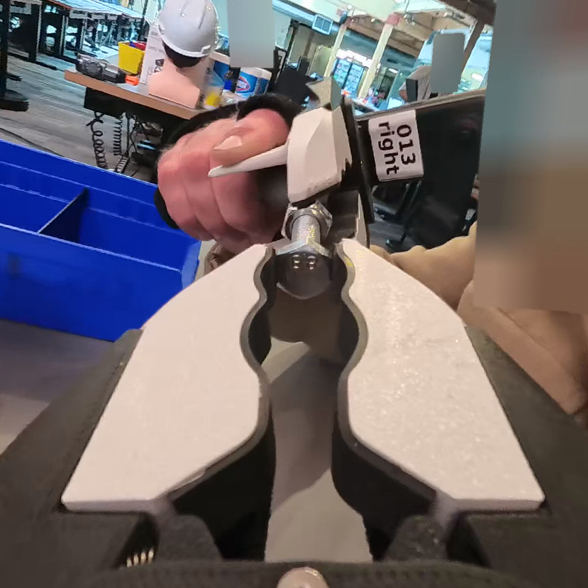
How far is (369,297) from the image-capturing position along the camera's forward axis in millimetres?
102

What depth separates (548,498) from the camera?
0.062 meters

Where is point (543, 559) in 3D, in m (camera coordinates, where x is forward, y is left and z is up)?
(0.056, -0.031, -0.033)

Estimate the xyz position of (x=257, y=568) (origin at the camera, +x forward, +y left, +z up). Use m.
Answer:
(0.052, 0.004, -0.031)

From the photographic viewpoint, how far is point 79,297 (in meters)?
0.416

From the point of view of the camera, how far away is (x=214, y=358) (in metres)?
0.086

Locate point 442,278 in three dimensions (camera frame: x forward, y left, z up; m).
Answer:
(0.457, -0.154, 0.016)

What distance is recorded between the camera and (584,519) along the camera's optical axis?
0.196ft

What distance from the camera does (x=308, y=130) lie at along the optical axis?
6.70 inches

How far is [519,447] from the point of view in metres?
0.069

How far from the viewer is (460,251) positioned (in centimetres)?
45.9

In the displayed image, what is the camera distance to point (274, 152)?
179mm
